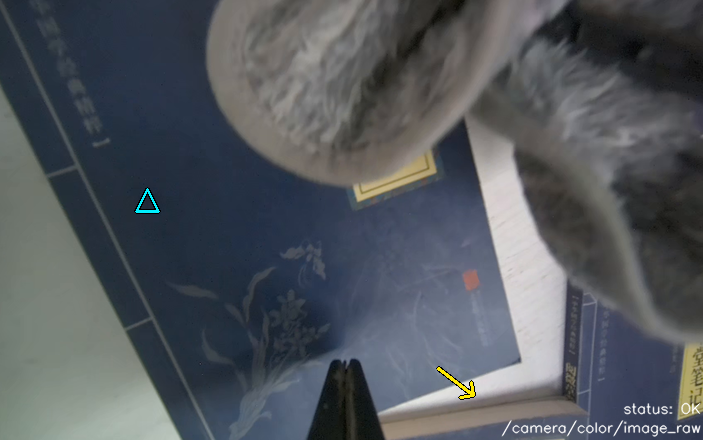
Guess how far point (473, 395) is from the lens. The camera is 148 millimeters from point (473, 395).
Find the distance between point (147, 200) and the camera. About 93 millimeters.
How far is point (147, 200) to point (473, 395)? I get 172 millimeters.
